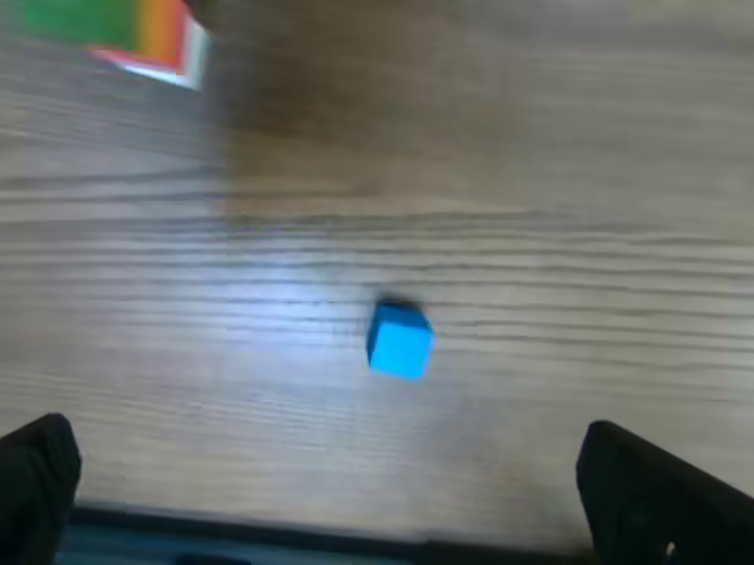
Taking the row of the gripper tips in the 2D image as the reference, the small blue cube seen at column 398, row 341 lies above it.
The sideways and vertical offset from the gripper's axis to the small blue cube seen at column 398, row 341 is 1.3 in to the right and 2.5 in down.
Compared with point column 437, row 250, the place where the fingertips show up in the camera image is lower.
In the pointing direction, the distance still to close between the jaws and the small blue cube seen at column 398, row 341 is 5.0 in.
